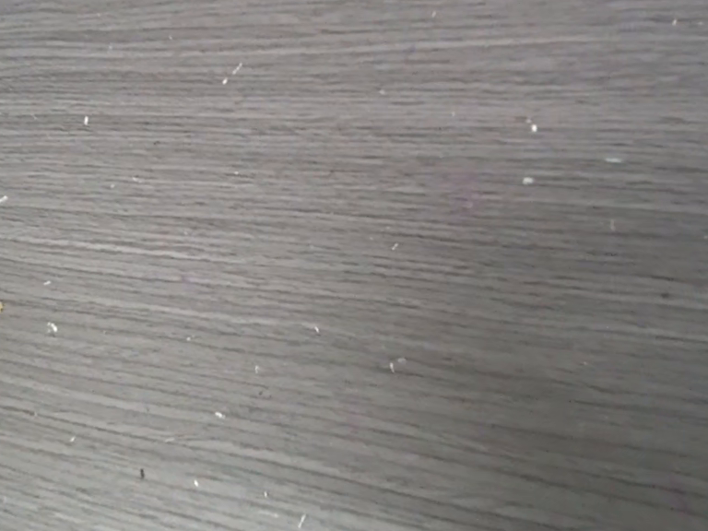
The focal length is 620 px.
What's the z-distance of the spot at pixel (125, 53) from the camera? 8.5 in, roughly.
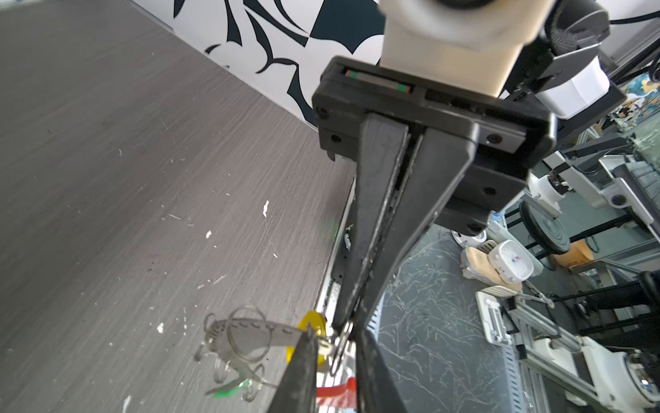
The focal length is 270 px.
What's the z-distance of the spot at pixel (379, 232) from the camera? 3.9 in, roughly.
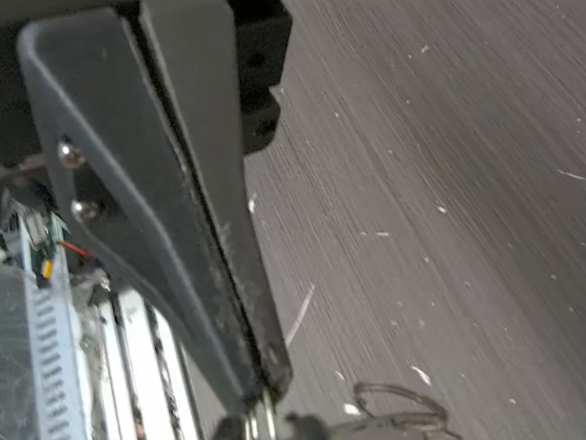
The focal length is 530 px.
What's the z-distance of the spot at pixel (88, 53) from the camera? 4.0 in, roughly.
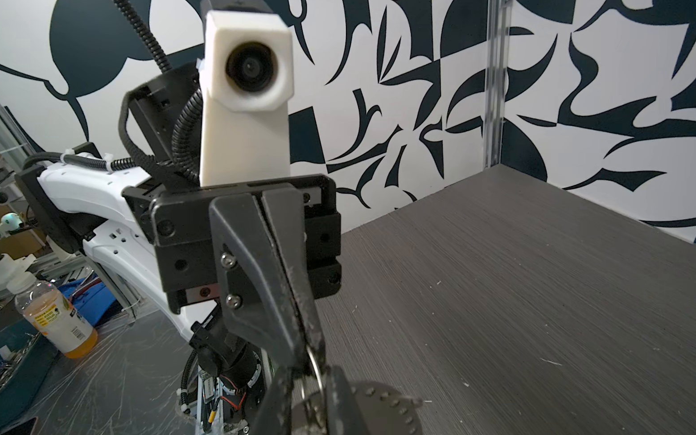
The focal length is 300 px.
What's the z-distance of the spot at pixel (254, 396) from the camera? 17.8 in, roughly.
